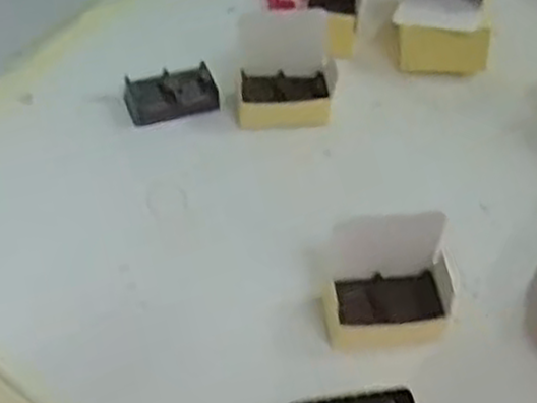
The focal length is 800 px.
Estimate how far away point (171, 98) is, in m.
0.833
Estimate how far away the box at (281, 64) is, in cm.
84.4
